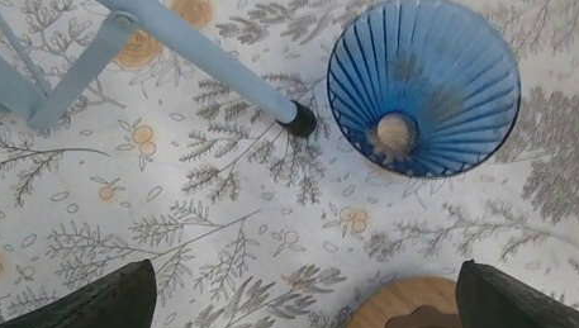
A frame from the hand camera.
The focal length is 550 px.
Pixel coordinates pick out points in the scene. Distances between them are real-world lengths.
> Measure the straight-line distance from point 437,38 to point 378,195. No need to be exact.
0.10 m
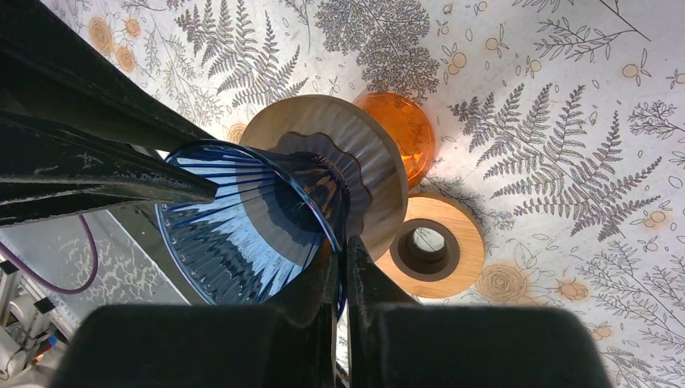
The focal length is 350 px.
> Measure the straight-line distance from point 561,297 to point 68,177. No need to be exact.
0.34 m
